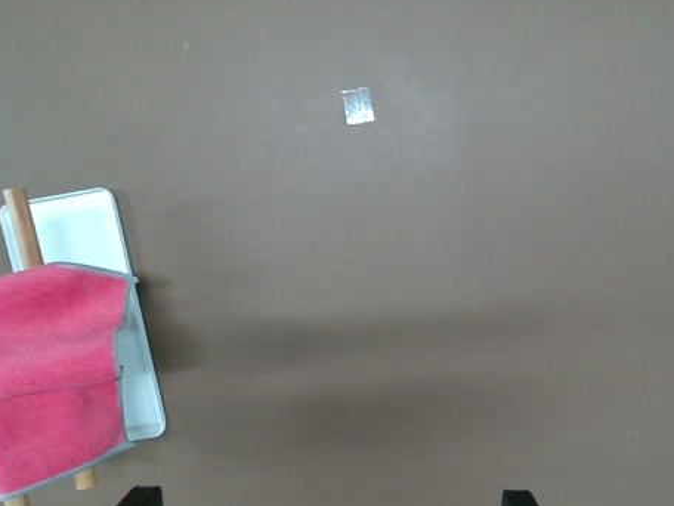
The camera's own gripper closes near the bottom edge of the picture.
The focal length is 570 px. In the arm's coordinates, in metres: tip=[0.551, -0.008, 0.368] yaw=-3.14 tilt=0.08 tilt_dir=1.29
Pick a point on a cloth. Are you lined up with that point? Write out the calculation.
Cloth: pixel (6, 357)
Going straight down, the gripper lands at: (369, 283)
Offset right in the picture ≈ -0.255 m
Offset up in the picture ≈ -0.025 m
Picture right, in the arm's axes = (cos(yaw), sin(yaw)) = (cos(-3.14), sin(-3.14)) = (-1.000, -0.002)
Picture up, in the arm's axes = (-sin(yaw), cos(yaw)) = (0.002, -1.000)
Move = offset right · picture right + offset up · picture up = -0.255 · (-1.000, -0.002) + (-0.025) · (0.002, -1.000) = (0.255, 0.026) m
Goal = tip + move = (0.551, -0.008) + (0.255, 0.026) = (0.806, 0.018) m
Distance to move = √(0.255² + 0.026²) = 0.256 m
Lined up (within 0.02 m)? 0.256 ≥ 0.02, so no
